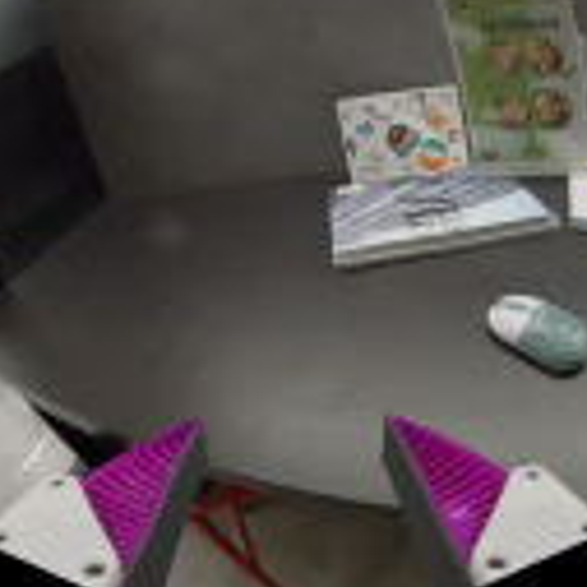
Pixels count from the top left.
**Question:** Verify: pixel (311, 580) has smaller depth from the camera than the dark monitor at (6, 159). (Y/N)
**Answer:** N

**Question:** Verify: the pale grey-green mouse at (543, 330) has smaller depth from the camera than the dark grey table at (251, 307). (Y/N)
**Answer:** Y

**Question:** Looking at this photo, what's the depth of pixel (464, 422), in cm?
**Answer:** about 28.1 centimeters

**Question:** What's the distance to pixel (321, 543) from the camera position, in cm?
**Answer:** about 115.3 centimeters

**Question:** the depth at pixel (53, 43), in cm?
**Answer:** about 75.2 centimeters

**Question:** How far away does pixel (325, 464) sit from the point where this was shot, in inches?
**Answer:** about 11.2 inches

